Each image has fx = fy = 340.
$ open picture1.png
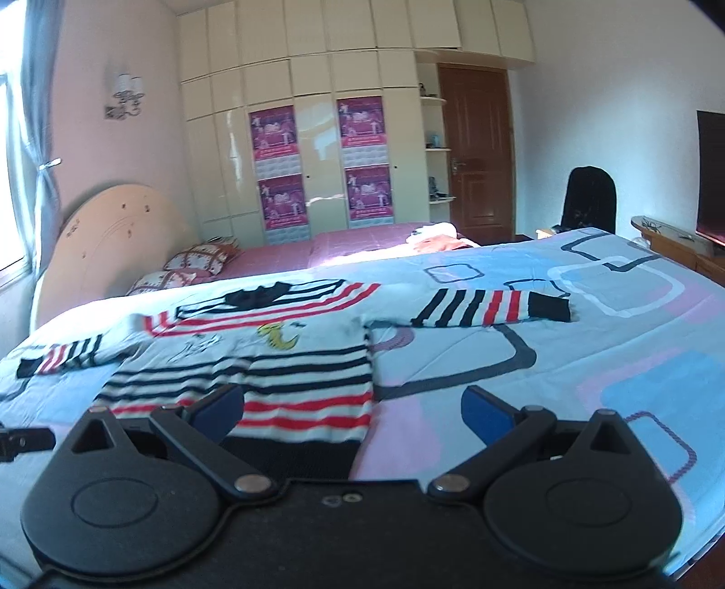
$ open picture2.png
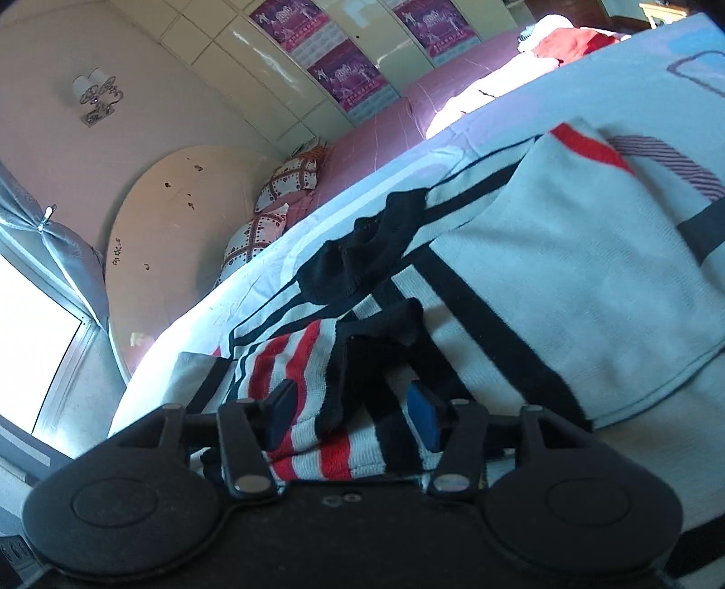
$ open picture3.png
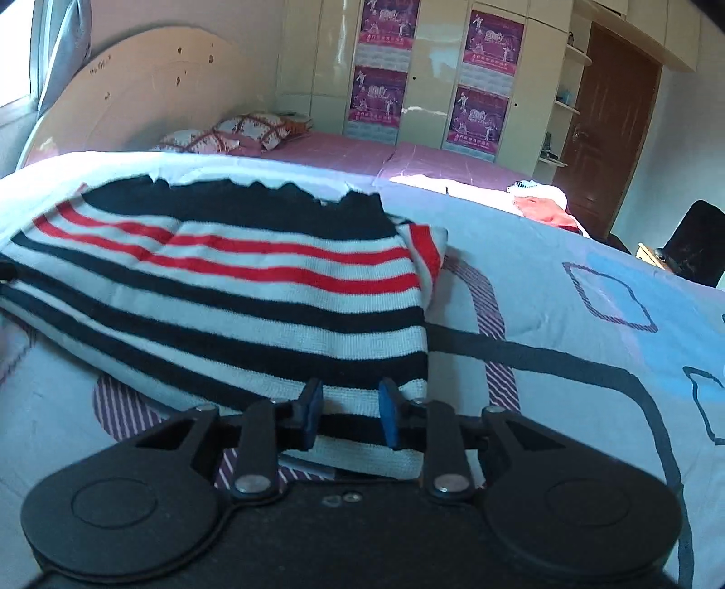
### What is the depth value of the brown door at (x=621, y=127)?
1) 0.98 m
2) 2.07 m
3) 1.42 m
2) 2.07 m

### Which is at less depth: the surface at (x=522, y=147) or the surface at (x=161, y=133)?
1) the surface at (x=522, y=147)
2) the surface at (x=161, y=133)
2) the surface at (x=161, y=133)

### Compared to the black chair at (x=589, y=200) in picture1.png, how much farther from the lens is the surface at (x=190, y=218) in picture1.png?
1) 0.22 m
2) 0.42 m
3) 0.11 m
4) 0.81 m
2) 0.42 m

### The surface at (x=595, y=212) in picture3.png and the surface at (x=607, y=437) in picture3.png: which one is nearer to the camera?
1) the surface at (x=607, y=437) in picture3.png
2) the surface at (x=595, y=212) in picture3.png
1) the surface at (x=607, y=437) in picture3.png

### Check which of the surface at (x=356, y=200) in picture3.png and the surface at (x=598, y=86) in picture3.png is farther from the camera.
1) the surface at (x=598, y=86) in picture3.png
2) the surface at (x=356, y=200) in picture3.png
1) the surface at (x=598, y=86) in picture3.png

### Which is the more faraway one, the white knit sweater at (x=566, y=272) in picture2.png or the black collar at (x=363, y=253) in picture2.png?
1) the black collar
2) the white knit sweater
1) the black collar

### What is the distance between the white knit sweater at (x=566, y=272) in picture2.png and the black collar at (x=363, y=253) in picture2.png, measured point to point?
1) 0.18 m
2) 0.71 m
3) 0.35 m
1) 0.18 m

